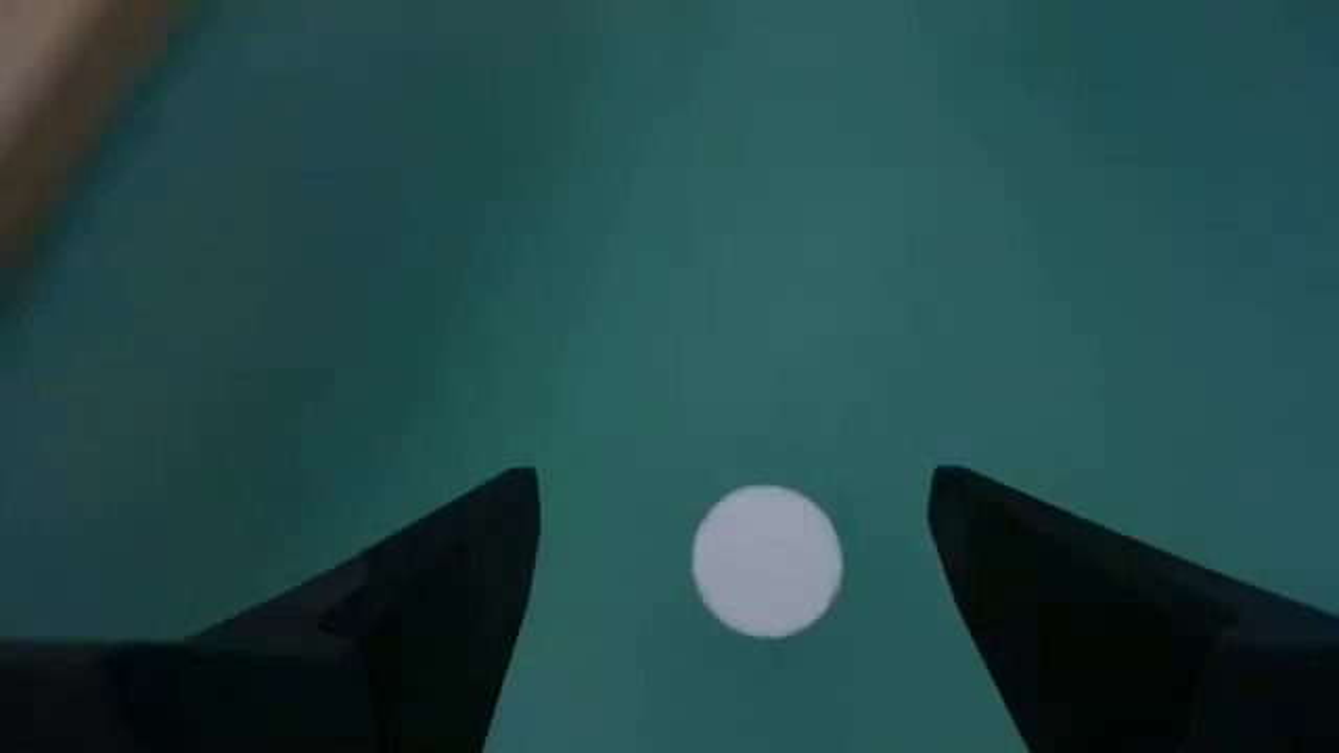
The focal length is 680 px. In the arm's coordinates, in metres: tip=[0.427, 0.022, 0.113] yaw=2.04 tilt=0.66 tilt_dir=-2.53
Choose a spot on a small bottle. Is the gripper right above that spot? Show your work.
Small bottle: pixel (768, 561)
Spot straight below the gripper: (744, 526)
Gap right in the picture ~ 0.005 m
Gap up in the picture ~ -0.007 m
Picture right, in the arm's axes = (cos(yaw), sin(yaw)) = (cos(2.04), sin(2.04)) = (-0.452, 0.892)
Picture up, in the arm's axes = (-sin(yaw), cos(yaw)) = (-0.892, -0.452)
Move = gap right * picture right + gap up * picture up = 0.005 * (-0.452, 0.892) + (-0.007) * (-0.892, -0.452) = (0.004, 0.008) m
New position = tip + move = (0.427, 0.022) + (0.004, 0.008) = (0.431, 0.030) m
Length of the move = sqrt(0.004**2 + 0.008**2) = 0.009 m
Lined up (within 0.02 m)? 0.009 < 0.02, so yes
